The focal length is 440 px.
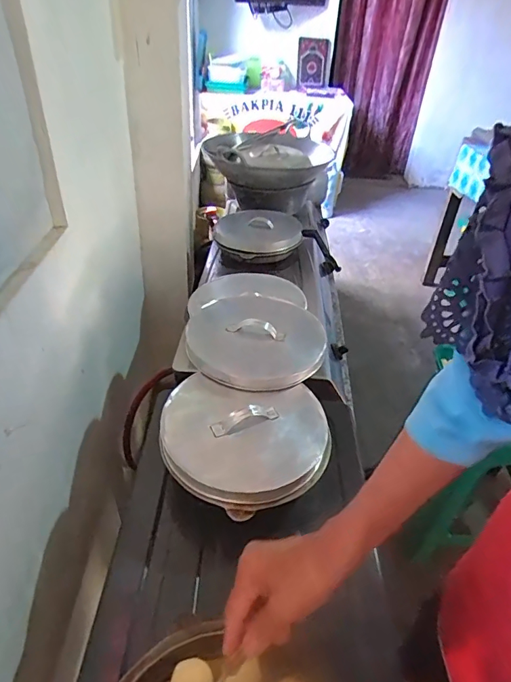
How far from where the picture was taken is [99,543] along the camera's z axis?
89.4cm

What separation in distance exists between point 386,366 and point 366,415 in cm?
25.0

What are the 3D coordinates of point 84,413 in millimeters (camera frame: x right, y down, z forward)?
(-337, 142, 861)

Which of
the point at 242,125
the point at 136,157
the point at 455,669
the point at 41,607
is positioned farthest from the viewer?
the point at 242,125

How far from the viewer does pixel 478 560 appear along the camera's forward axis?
23.31 inches

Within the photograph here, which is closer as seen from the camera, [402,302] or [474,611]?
[474,611]

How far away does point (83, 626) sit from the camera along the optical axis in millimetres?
824

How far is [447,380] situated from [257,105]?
264.6cm

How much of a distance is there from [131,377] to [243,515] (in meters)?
0.662

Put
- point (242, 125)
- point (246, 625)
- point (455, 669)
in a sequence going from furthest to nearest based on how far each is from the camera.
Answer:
point (242, 125) → point (455, 669) → point (246, 625)

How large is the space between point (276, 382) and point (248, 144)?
1.090m

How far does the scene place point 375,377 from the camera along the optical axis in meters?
1.699

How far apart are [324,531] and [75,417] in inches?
23.45

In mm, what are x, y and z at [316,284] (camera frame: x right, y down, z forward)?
(183, -169, 1303)

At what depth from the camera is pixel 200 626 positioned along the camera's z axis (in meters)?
0.479

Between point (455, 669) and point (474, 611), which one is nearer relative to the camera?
point (474, 611)

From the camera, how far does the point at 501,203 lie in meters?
0.266

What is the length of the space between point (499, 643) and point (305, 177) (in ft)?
4.178

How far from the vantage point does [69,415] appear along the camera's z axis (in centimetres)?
80.4

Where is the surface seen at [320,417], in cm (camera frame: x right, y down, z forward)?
(10.6, 12.4, 71.4)

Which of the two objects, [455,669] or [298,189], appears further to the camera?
[298,189]

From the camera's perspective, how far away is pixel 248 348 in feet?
2.574

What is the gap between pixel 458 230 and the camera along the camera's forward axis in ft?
6.877
